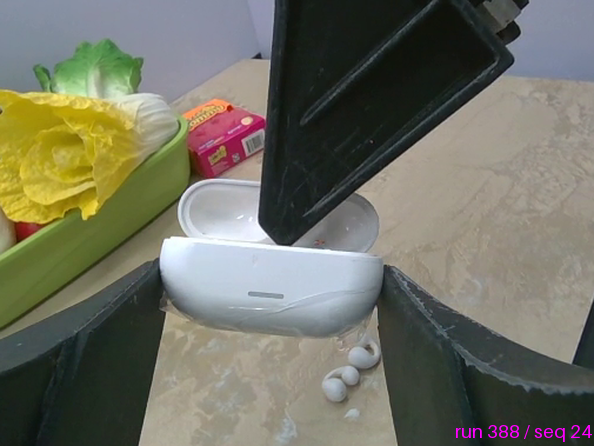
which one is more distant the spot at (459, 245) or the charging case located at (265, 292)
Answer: the spot at (459, 245)
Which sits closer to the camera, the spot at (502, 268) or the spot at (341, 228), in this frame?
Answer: the spot at (341, 228)
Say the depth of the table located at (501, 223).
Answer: 16.4 inches
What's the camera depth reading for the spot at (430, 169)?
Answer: 19.7 inches
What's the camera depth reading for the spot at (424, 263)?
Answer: 15.8 inches
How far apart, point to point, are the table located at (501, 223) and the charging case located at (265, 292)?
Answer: 13.7 inches
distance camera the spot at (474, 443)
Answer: 2.9 inches
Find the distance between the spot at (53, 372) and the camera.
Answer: 3.1 inches
